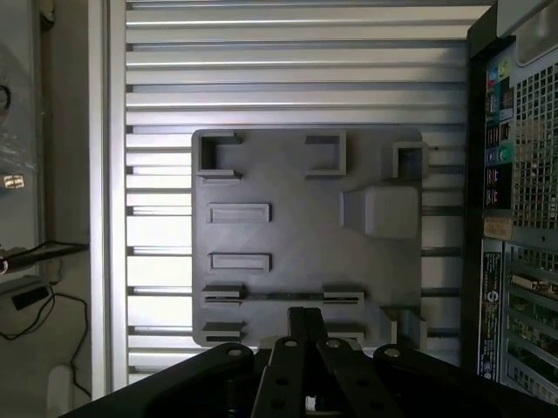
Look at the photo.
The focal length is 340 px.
Q: Is the point at (374, 94) set back farther from the camera than the point at (71, 350)?
Options: Yes | No
A: No
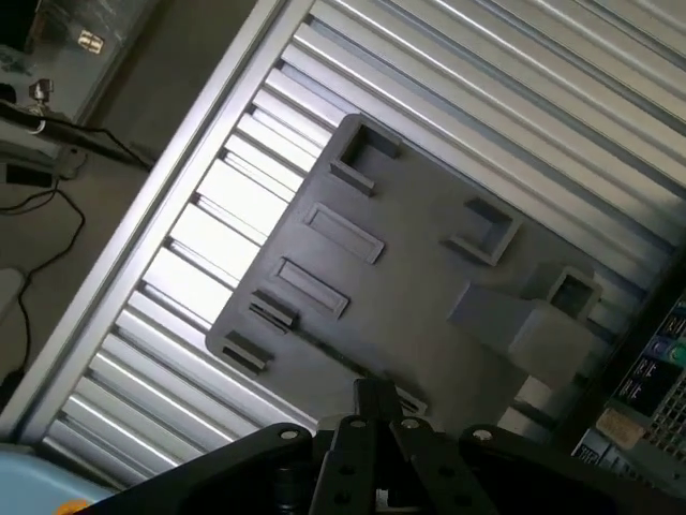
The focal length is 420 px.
Q: Is the point at (281, 23) set back farther from the camera than the point at (506, 458)?
Options: No | Yes
A: Yes
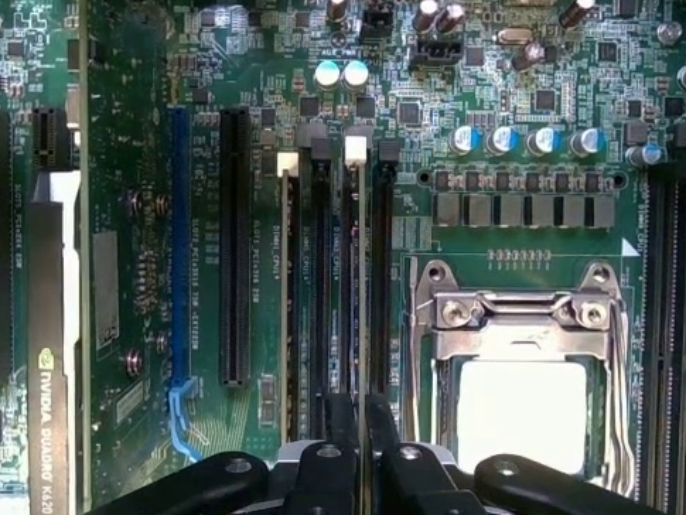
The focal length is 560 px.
Q: Is the point at (343, 500) set back farther from the camera than the point at (635, 231)?
Options: Yes | No
A: No
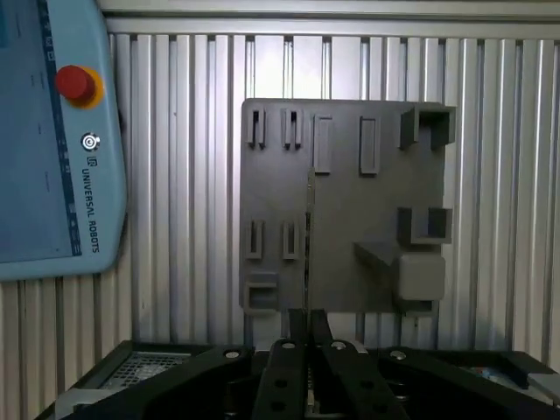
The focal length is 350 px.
Q: Is the point at (317, 334) set back farther from the camera than the point at (109, 377)?
Options: Yes | No
A: No
